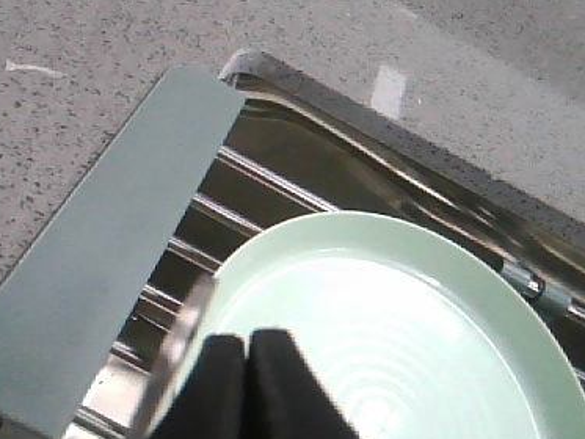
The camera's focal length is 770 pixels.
Of the spot at column 109, row 198 and the plate at column 435, row 394, the camera is farther from the plate at column 435, row 394.
The camera sees the spot at column 154, row 312 at a depth of 12.3 inches.
Seen from the camera, the spot at column 93, row 312 lies at a depth of 9.2 inches.
